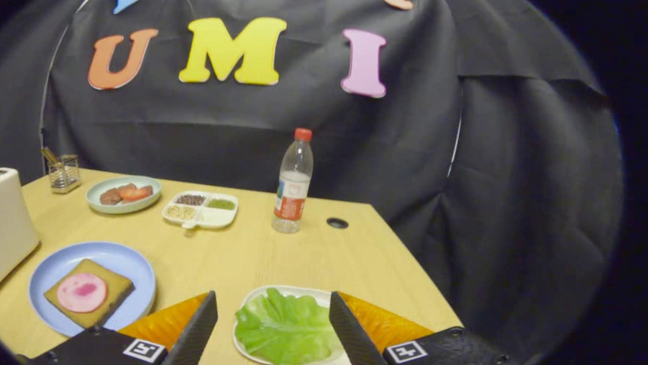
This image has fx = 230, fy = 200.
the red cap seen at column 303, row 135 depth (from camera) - 426 millimeters
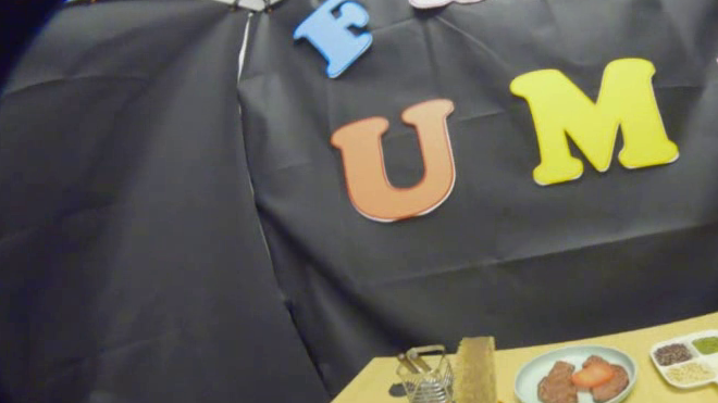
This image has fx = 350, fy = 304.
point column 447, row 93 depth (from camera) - 813 millimeters
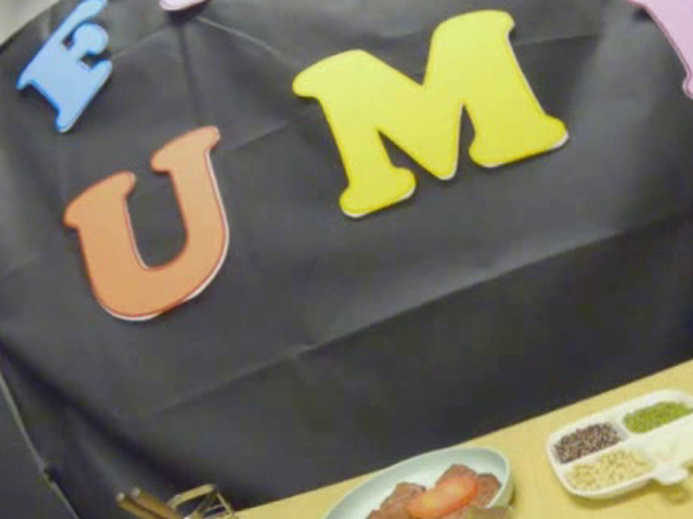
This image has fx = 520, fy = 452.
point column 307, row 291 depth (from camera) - 786 millimeters
